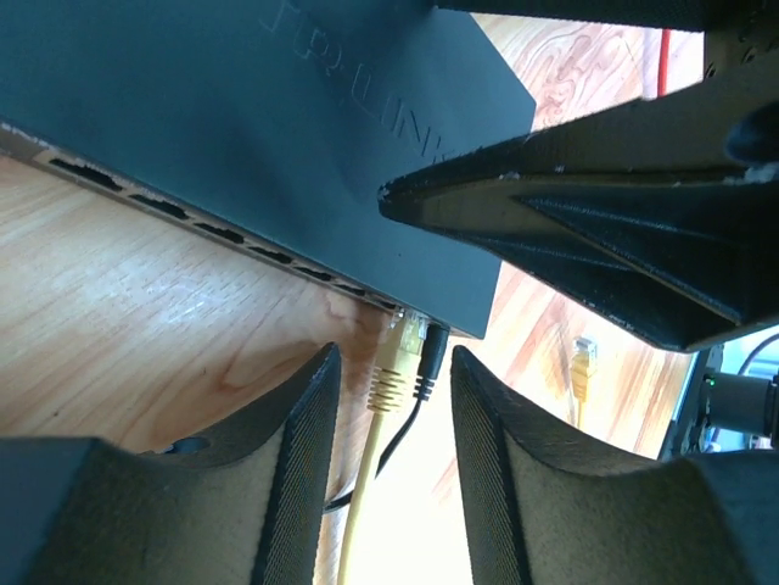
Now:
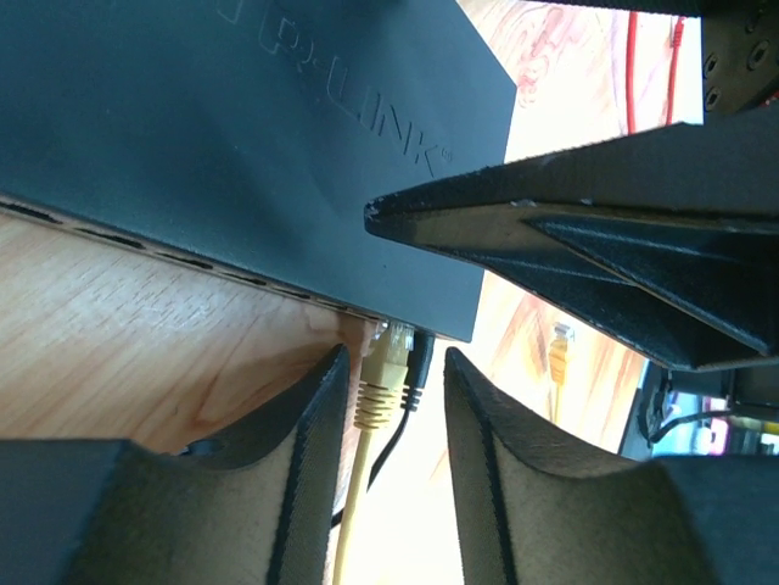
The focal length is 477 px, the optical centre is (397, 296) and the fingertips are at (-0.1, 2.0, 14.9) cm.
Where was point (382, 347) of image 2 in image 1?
[397, 335]
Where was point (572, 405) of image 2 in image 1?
[596, 424]
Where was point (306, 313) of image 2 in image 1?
[327, 299]
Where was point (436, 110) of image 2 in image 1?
[454, 118]
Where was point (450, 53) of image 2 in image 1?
[470, 68]
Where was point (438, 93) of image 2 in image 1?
[457, 103]
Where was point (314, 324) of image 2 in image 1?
[335, 310]
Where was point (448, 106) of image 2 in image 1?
[466, 116]
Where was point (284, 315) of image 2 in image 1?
[307, 297]
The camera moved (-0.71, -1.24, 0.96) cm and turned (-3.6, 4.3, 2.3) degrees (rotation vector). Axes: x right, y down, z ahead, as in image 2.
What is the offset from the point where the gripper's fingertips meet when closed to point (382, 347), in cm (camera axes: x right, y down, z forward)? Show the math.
Match in image 1: (397, 335)
Lens distortion: small
Corrected for the turn = (397, 335) rotated by (3.6, -4.3, -2.3) degrees = (362, 306)
Disparity in y = 306 - 347 = -41 px
Pixels from centre = 306 - 296 = 10 px
Depth = (focal length * move down - pixels from centre * move ahead) / disparity = (477 * (-1.24) - 10 * 0.96) / (-41) = (-591.48 - 9.6) / (-41) = -601.08 / (-41) = 14.7 cm
Right of the camera = (x - centre x) * depth / focal length = (382 - 397) * 14.7 / 477 = -0.5 cm
Down from the camera = (y - centre y) * depth / focal length = (347 - 296) * 14.7 / 477 = 1.6 cm
Offset = (right, down, depth) - fingertips = (-0.5, 1.6, 14.7) - (-0.1, 2.0, 14.9) = (-0.4, -0.4, -0.2) cm
Is that point where the fingertips would close? yes
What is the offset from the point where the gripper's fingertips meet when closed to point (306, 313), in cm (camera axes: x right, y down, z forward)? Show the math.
Match in image 1: (327, 299)
Lens distortion: small
Corrected for the turn = (327, 299) rotated by (3.6, -4.3, -2.3) degrees = (289, 272)
Disparity in y = 272 - 313 = -41 px
Pixels from centre = 272 - 296 = -24 px
Depth = (focal length * move down - pixels from centre * move ahead) / disparity = (477 * (-1.24) - (-24) * 0.96) / (-41) = (-591.48 - (-23.04)) / (-41) = -568.44 / (-41) = 13.9 cm
Right of the camera = (x - centre x) * depth / focal length = (306 - 397) * 13.9 / 477 = -2.7 cm
Down from the camera = (y - centre y) * depth / focal length = (313 - 296) * 13.9 / 477 = 0.5 cm
Offset = (right, down, depth) - fingertips = (-2.7, 0.5, 13.9) - (-0.1, 2.0, 14.9) = (-2.6, -1.5, -1.0) cm
Is that point where the fingertips would close? maybe
